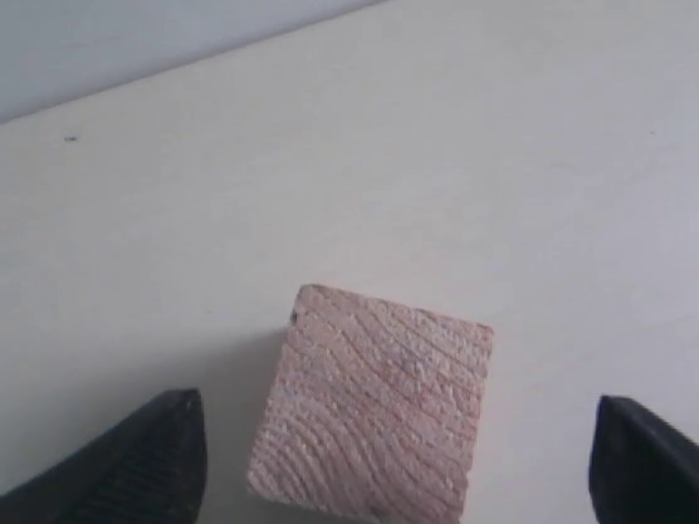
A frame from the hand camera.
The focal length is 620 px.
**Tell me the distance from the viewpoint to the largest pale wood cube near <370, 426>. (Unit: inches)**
5.7 inches

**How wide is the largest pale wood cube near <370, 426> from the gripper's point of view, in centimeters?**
4.9 centimeters

